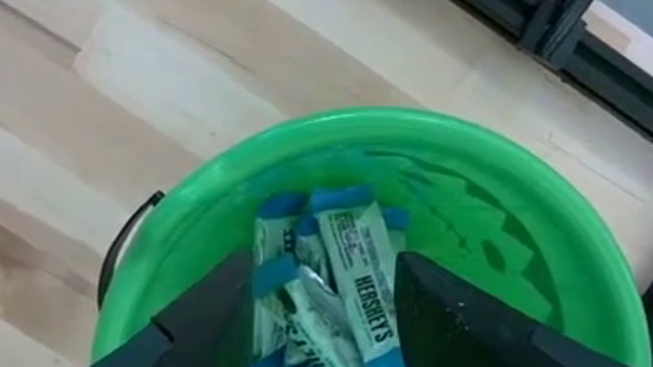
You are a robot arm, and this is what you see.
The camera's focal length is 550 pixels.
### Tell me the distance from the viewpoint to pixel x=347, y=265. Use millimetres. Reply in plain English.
In camera coordinates, pixel x=347, y=265 has a depth of 258 millimeters.

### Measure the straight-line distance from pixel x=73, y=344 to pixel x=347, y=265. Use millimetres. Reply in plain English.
The 3D distance between pixel x=73, y=344 and pixel x=347, y=265 comes to 155 millimeters.

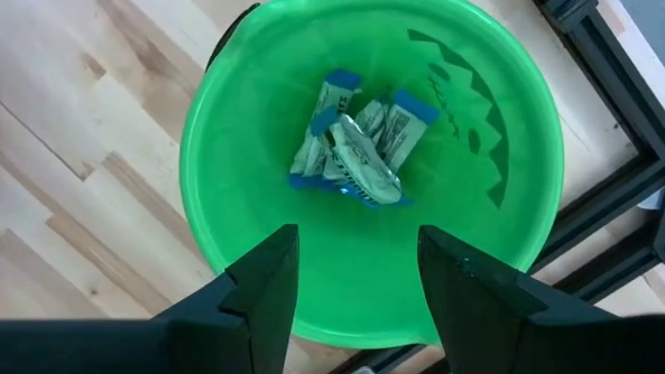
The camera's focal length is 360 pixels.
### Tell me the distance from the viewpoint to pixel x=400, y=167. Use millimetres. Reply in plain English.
In camera coordinates, pixel x=400, y=167 has a depth of 279 millimeters.

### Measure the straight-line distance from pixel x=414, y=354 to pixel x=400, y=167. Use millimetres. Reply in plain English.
The 3D distance between pixel x=414, y=354 and pixel x=400, y=167 comes to 174 millimeters.

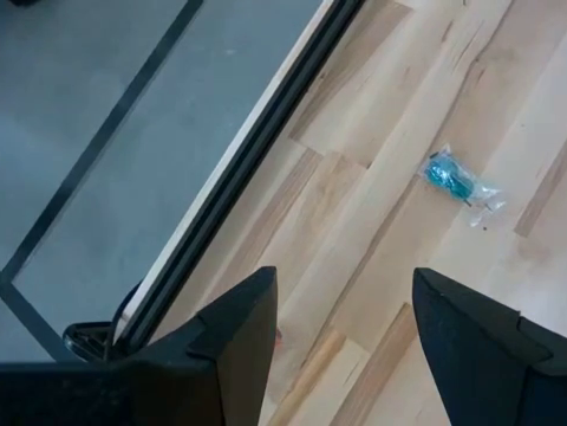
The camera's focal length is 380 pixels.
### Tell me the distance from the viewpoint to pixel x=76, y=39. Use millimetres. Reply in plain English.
In camera coordinates, pixel x=76, y=39 has a depth of 1765 millimeters.

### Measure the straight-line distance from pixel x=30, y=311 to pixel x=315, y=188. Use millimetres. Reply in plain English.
The 3D distance between pixel x=30, y=311 and pixel x=315, y=188 comes to 1581 millimeters.

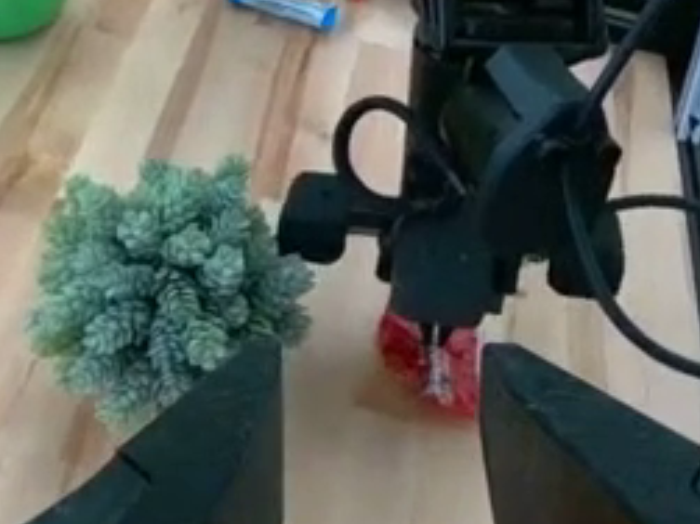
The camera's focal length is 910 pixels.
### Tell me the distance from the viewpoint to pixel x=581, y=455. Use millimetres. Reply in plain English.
In camera coordinates, pixel x=581, y=455 has a depth of 78 millimeters.

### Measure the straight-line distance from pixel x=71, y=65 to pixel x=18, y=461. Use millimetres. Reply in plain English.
The 3D distance between pixel x=71, y=65 and pixel x=18, y=461 comes to 318 millimeters.

